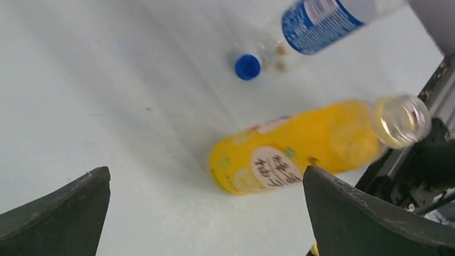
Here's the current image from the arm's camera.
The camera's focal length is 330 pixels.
In the camera image, is it false that the blue cap seen at column 247, row 68 isn't on the bottle seen at column 339, row 138's right?
Answer:
no
If tape were laid horizontally from the left edge of the picture, which would it reach using less tape, the bottle seen at column 339, row 138 or the blue cap seen at column 247, row 68?
Answer:
the blue cap
If a cord tied at the lens exactly reached the bottle seen at column 339, row 138, would it be too short for the blue cap seen at column 247, row 68?
Answer:
yes
